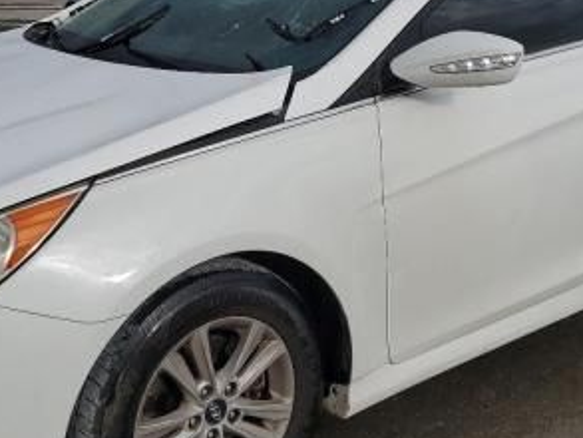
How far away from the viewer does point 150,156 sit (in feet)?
8.29

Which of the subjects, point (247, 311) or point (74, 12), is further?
point (74, 12)

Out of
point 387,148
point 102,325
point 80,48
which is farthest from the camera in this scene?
point 80,48

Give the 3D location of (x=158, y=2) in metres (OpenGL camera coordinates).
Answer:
(-0.46, 0.75, -3.68)

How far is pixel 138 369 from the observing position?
2461mm

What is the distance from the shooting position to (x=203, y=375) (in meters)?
2.65

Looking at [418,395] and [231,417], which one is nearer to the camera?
[231,417]

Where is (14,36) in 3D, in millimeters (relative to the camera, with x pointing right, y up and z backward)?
(-1023, 673, -3924)

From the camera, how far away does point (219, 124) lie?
8.68ft

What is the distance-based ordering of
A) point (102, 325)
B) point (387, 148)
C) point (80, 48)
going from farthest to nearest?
point (80, 48) → point (387, 148) → point (102, 325)

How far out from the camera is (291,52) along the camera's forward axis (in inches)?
118

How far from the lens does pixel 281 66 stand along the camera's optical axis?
2.94 m

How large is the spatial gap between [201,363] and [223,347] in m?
0.10

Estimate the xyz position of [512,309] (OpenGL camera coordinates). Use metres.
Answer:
(0.67, -0.27, -3.31)

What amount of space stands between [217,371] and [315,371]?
0.30m

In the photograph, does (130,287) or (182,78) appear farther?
(182,78)

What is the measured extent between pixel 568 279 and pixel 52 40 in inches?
75.7

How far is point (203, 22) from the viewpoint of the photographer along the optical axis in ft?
11.2

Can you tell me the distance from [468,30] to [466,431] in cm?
122

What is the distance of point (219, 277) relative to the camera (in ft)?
8.46

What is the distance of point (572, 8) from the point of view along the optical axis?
3494mm

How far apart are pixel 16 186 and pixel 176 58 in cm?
94

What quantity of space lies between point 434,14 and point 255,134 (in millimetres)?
756
